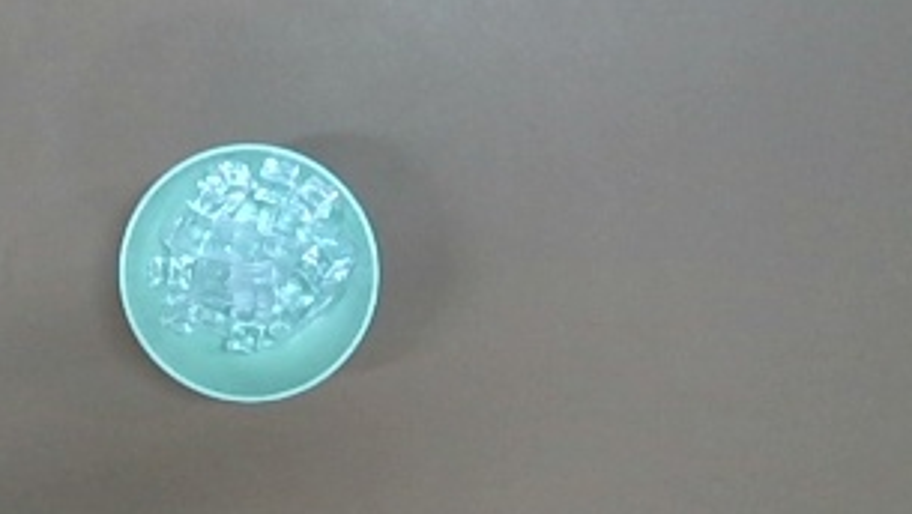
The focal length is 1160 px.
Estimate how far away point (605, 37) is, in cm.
64.1
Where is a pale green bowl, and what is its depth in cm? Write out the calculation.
Position in the image: (321, 348)
Edges: (121, 273), (378, 273)
Apparent size = 378 − 121 = 257 px
Physical size ≈ 13.7 cm
Depth = focal length × physical size ÷ apparent size = 1160 × 13.7 ÷ 257 = 61.8 cm
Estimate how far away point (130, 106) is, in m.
0.650
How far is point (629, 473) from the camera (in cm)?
65.4
